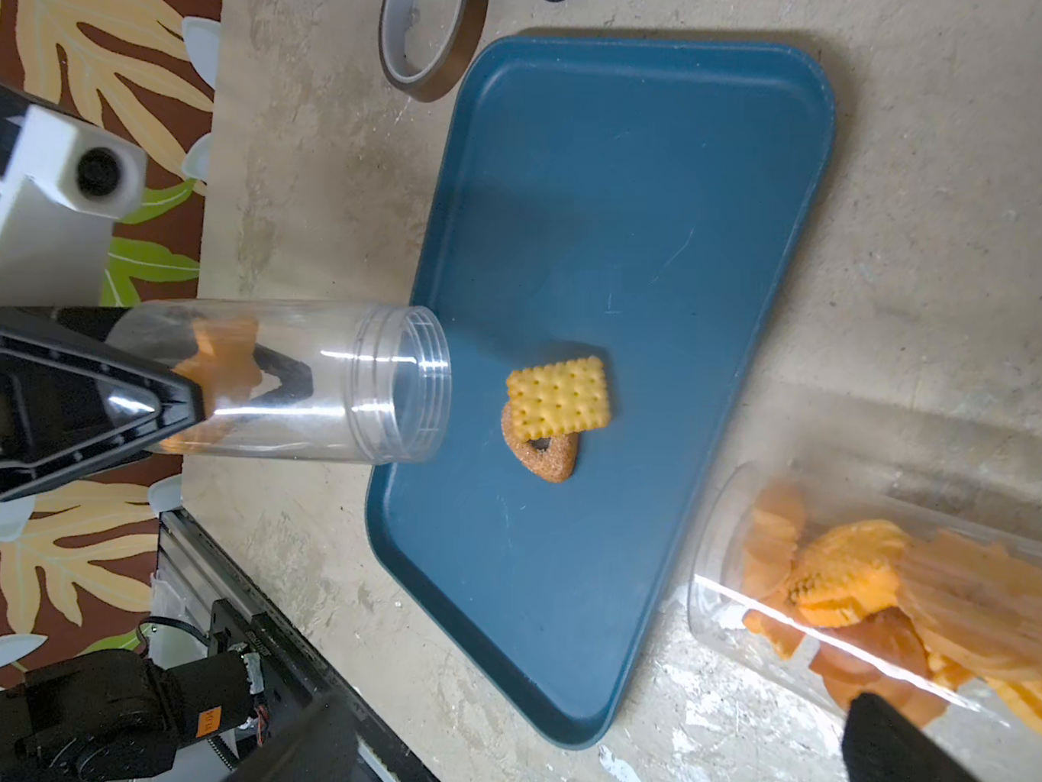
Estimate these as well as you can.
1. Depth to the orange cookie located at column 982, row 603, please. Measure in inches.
I'd estimate 5 inches.
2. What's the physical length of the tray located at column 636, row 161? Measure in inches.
Looks like 12 inches.
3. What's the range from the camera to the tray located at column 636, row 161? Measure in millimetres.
Roughly 243 millimetres from the viewpoint.
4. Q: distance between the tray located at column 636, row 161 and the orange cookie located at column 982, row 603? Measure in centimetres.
The distance is about 21 centimetres.
